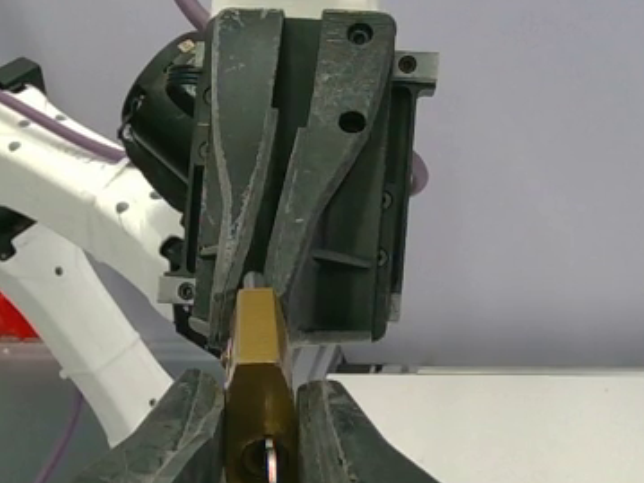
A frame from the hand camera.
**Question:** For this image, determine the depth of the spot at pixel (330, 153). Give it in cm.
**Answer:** about 21.6 centimetres

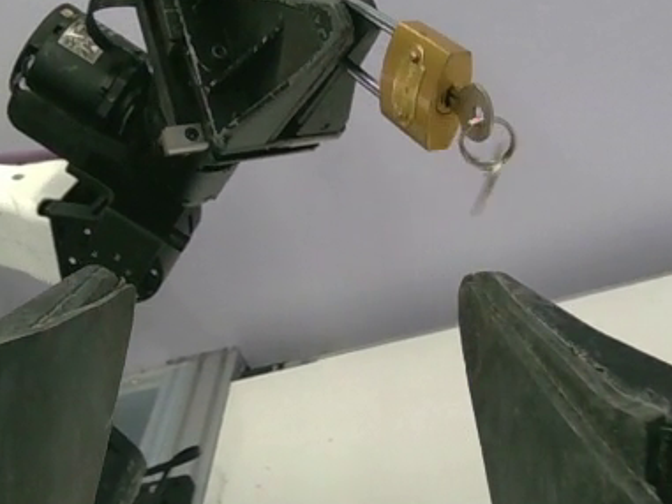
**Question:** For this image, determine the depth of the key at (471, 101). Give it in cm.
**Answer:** about 20.6 centimetres

